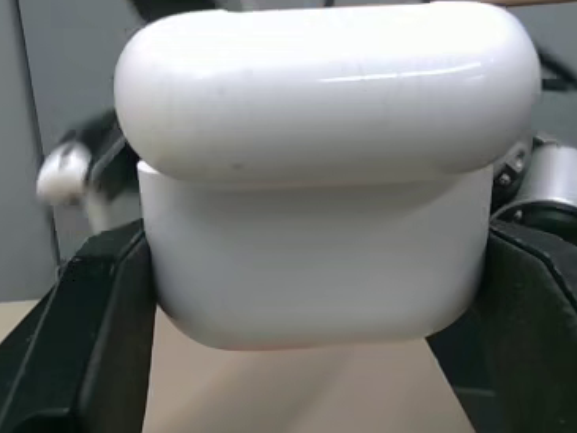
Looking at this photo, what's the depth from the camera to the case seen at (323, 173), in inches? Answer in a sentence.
The depth of the case seen at (323, 173) is 3.0 in.
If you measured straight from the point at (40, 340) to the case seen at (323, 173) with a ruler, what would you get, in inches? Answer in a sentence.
A straight line from the point at (40, 340) to the case seen at (323, 173) would be 1.5 in long.
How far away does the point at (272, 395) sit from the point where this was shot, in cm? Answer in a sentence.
In camera coordinates, the point at (272, 395) has a depth of 45.9 cm.
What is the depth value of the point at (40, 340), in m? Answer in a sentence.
The point at (40, 340) is at a depth of 0.065 m.
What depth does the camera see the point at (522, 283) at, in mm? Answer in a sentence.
From the lens, the point at (522, 283) is about 83 mm away.
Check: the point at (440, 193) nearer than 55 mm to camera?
no
